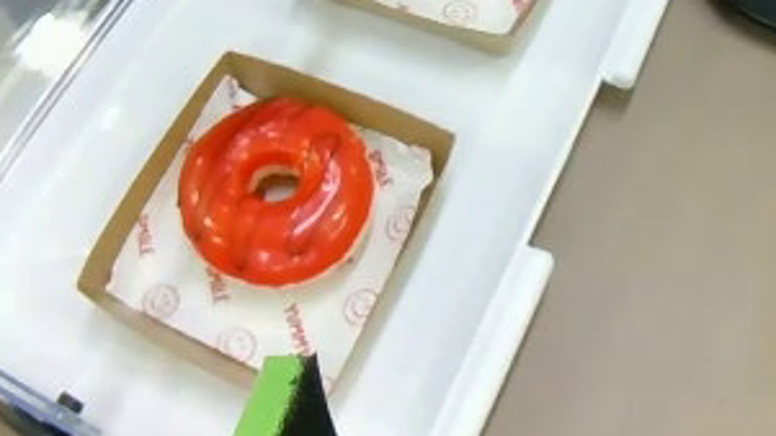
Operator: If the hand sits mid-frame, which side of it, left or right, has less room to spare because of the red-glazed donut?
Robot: left
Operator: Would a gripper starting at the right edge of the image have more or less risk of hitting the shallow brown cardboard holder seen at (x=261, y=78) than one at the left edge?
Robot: less
